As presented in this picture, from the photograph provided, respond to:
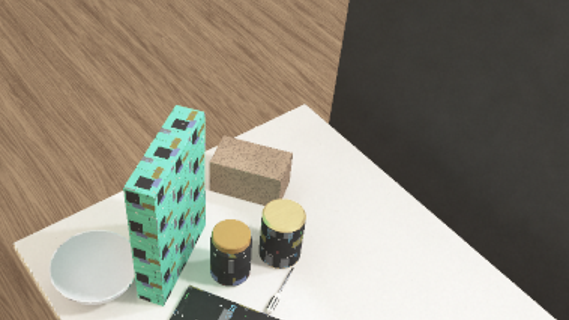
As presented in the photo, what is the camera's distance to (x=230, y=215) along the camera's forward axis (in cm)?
134.8

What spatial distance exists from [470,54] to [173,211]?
57.9 centimetres

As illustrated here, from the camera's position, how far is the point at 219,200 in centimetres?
137.2

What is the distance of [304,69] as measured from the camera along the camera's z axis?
9.573ft

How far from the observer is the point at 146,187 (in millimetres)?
1008

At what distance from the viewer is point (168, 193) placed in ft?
3.467

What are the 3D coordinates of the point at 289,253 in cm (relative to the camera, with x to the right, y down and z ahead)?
(0.6, 16.0, 123.7)

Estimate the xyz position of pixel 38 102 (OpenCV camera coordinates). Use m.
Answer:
(-0.940, -0.220, 2.677)

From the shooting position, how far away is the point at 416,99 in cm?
144.6

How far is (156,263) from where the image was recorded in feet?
3.640

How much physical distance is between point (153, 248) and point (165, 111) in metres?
1.656

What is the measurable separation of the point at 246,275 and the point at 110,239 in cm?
25.1

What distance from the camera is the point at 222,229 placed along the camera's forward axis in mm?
1185
